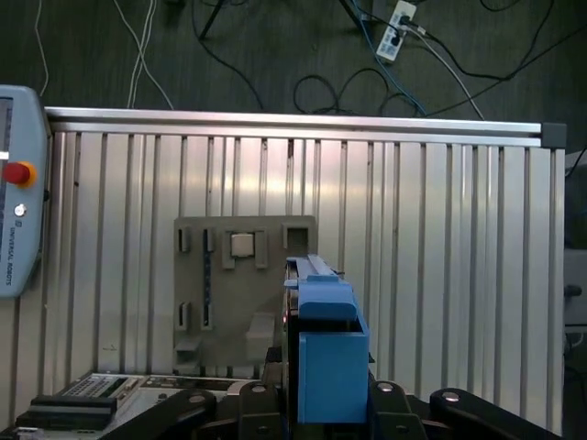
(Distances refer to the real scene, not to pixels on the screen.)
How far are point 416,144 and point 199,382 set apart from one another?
0.470m

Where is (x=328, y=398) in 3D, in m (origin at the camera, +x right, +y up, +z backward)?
(0.011, -0.052, -0.108)

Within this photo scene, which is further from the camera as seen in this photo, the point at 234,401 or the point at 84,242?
the point at 84,242

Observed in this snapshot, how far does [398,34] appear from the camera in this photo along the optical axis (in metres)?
1.378

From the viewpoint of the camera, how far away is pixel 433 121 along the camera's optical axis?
547 millimetres

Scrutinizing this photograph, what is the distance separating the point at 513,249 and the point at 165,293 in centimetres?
52.5

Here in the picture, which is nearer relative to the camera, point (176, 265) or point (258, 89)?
point (176, 265)

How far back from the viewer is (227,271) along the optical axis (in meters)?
0.530

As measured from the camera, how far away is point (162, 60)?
139.7 centimetres

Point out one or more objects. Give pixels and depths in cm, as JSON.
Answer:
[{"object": "teach pendant", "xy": [19, 201], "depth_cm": 50.0}, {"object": "disk", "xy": [326, 353], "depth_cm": 10.9}]

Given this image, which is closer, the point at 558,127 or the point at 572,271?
the point at 558,127

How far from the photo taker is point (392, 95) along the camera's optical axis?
4.596ft

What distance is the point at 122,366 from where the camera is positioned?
1.756 feet

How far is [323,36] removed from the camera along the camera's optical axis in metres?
1.393

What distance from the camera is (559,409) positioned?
1.769ft

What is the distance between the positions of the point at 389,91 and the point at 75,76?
4.004 feet

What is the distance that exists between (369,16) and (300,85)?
362mm

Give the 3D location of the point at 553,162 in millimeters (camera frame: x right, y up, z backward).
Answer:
(401, 94, -551)
